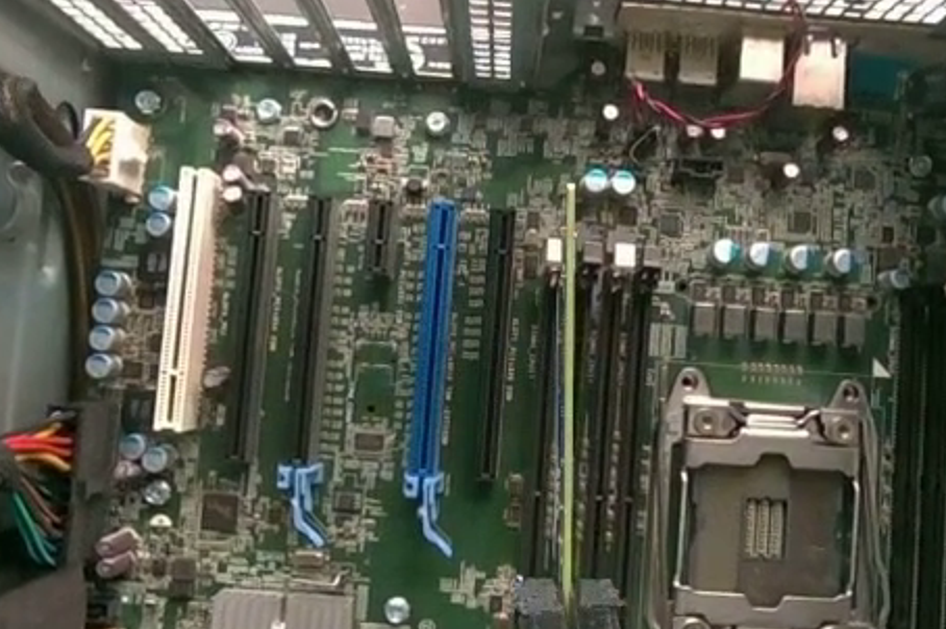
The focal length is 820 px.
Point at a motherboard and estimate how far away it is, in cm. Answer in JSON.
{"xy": [440, 346], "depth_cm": 27.4}
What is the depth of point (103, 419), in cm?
26.2
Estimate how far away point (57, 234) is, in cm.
26.6
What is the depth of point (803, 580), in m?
0.28
